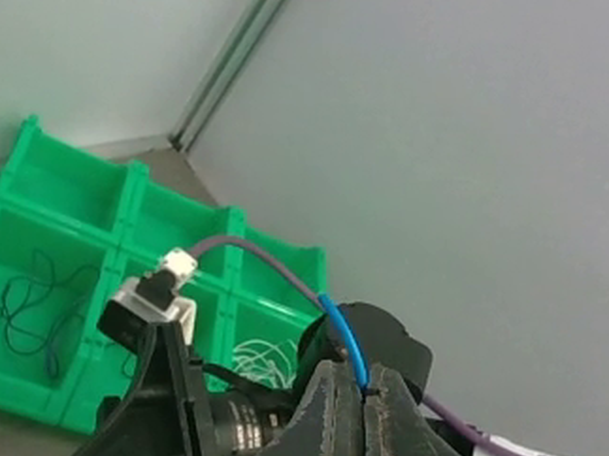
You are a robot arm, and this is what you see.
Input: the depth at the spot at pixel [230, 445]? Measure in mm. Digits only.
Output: 403
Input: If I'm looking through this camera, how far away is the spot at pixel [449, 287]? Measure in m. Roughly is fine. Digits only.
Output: 0.87
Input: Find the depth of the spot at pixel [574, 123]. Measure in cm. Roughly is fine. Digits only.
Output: 75
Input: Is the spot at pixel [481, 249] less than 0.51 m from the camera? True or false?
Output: False
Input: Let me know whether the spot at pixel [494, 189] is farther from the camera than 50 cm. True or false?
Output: True
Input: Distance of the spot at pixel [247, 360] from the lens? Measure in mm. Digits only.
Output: 811
